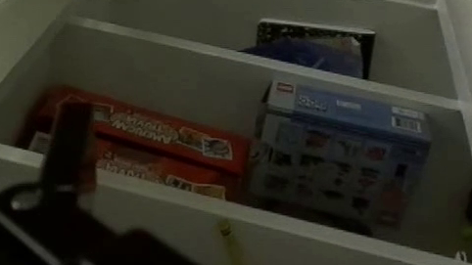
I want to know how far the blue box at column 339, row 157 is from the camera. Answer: 86.5 cm.
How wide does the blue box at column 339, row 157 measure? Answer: 19.3 cm.
